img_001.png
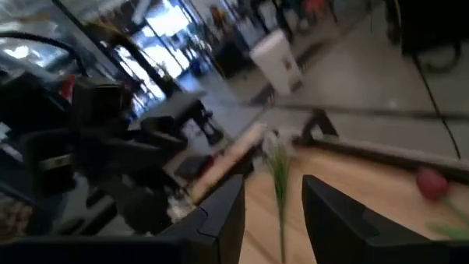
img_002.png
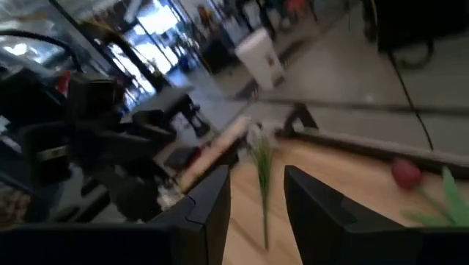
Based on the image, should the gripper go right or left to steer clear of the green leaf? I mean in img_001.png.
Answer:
left
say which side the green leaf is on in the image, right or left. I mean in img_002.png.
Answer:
right
